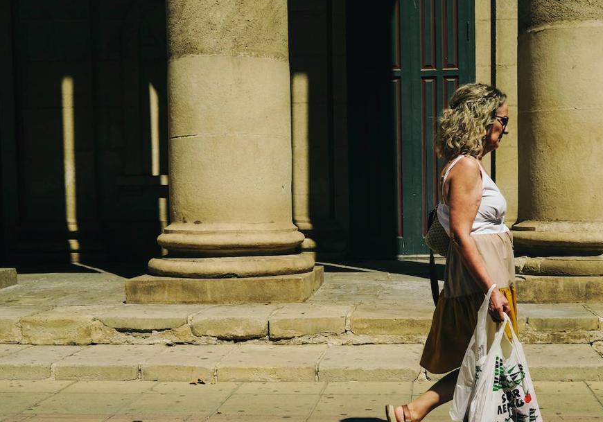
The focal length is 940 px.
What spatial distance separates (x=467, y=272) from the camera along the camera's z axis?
4.65 meters

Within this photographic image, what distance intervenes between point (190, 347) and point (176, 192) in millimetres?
1730

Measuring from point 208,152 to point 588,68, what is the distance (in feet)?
11.3

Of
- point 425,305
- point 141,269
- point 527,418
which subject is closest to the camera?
point 527,418

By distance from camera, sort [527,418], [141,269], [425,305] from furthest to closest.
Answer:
[141,269] → [425,305] → [527,418]

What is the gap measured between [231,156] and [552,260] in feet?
9.95

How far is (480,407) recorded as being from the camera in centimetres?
438

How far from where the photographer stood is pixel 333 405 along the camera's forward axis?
6.16 m

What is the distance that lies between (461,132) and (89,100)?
931 centimetres

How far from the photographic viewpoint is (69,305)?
857 cm

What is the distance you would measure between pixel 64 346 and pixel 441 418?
11.5 feet

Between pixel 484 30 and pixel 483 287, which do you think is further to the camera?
pixel 484 30

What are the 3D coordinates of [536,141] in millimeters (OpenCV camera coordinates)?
(2126, -635, 8483)

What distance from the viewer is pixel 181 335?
7716mm

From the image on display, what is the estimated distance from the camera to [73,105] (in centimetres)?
1315

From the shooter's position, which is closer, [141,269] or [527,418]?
[527,418]

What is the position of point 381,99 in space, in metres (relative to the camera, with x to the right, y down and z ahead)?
(1.10, -1.53, 12.92)

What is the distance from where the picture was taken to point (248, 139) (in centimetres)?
857

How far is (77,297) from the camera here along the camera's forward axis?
923 centimetres

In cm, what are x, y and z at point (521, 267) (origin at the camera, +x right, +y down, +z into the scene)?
(201, 51, 853)

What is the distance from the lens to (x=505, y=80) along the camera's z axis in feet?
41.7

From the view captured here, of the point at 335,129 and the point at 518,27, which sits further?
the point at 335,129

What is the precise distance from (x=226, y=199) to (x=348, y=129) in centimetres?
466
